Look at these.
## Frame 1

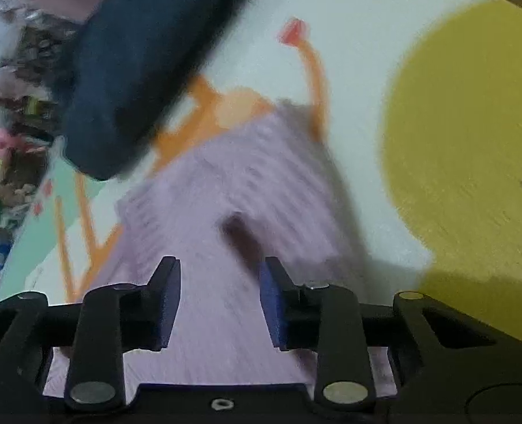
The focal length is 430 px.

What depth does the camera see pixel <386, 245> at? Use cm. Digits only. 19.3
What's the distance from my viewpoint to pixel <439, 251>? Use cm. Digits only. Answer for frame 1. 17.4
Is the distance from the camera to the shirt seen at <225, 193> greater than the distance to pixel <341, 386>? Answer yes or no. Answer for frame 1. Yes
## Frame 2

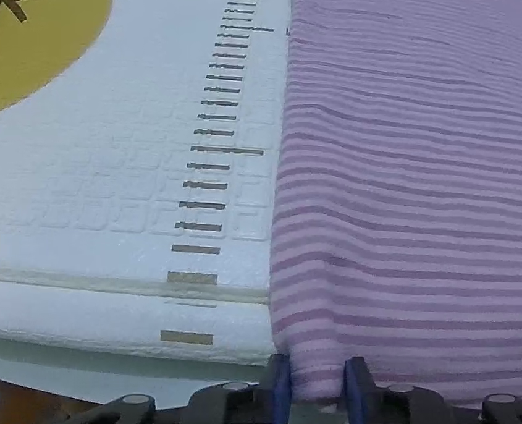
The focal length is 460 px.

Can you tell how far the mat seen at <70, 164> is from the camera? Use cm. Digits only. 20.9
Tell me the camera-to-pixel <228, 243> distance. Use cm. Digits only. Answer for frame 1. 25.8
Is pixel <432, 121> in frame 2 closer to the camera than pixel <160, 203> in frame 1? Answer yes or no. Yes
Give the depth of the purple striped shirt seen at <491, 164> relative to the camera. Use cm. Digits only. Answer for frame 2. 21.7
